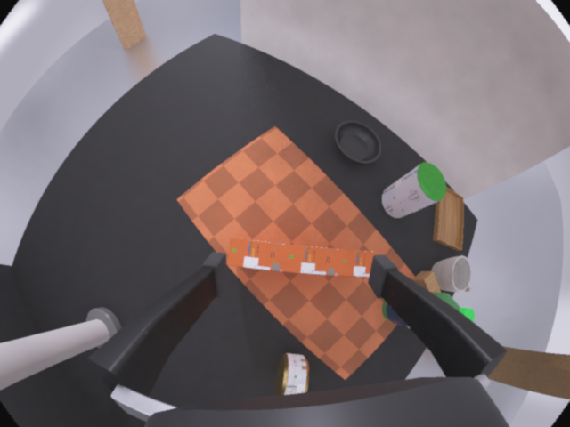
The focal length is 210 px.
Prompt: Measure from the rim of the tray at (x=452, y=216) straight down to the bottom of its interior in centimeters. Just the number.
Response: 1.2

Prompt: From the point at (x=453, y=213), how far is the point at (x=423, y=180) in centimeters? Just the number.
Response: 24.6

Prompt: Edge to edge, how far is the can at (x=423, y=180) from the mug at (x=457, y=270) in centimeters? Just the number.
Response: 12.6

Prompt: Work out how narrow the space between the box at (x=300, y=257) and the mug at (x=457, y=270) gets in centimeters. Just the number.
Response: 19.0

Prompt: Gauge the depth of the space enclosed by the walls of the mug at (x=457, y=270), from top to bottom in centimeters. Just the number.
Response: 6.4

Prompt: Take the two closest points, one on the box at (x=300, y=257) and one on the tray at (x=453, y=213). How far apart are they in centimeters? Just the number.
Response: 20.8

